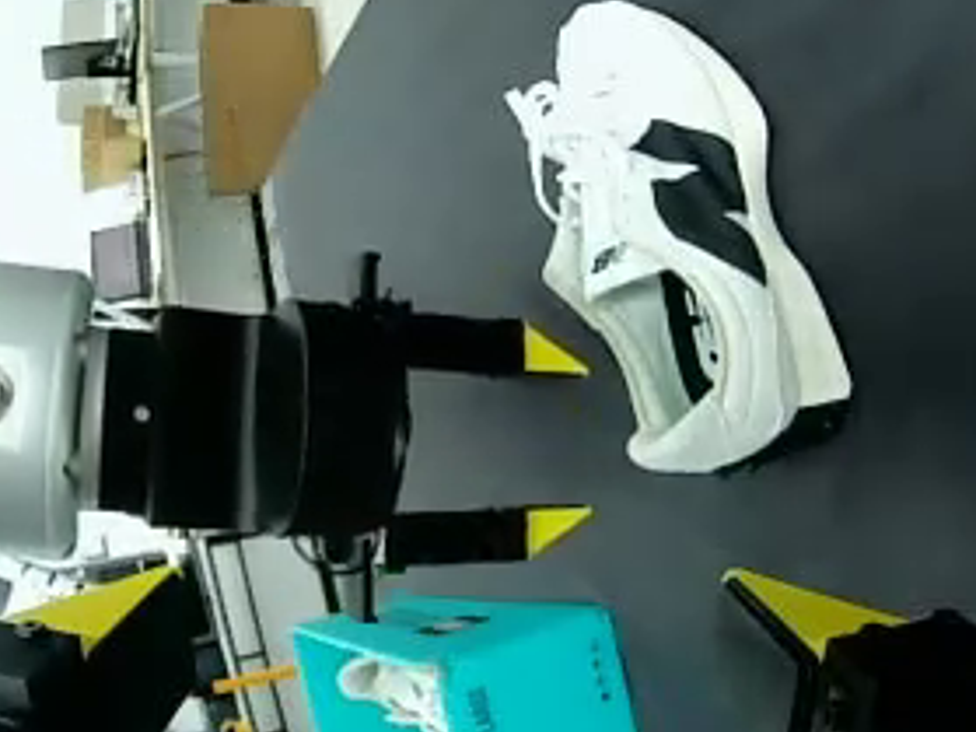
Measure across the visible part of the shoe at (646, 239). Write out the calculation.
Physical size ≈ 13.1 cm
Opposite edges: (542, 275), (768, 199)
Size in pixels = √((768 − 542)² + (275 − 199)²) = 238 px
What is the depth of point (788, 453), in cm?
38.7
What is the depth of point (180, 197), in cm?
353.8
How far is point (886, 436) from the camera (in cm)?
32.9
